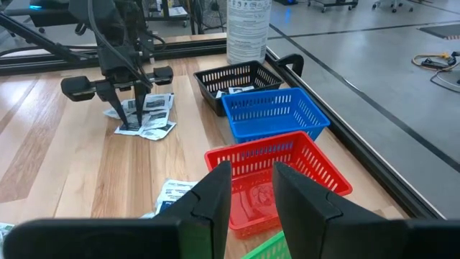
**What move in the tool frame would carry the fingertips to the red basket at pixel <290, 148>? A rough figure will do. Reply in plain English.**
Shift 3 inches to the right, 4 inches down and 9 inches forward.

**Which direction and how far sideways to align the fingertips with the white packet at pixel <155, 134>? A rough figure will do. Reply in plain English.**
6 inches to the left, more or less.

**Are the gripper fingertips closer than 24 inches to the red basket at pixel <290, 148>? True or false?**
True.

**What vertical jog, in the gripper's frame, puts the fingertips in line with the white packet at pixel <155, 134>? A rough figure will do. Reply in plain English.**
Go 4 inches down.

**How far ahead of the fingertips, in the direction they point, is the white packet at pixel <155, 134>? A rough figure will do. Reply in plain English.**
11 inches or so.

